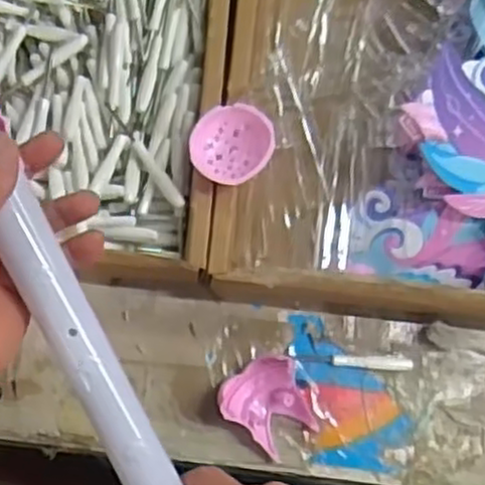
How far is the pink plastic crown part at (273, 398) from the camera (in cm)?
49.4
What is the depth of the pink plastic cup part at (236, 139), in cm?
45.9
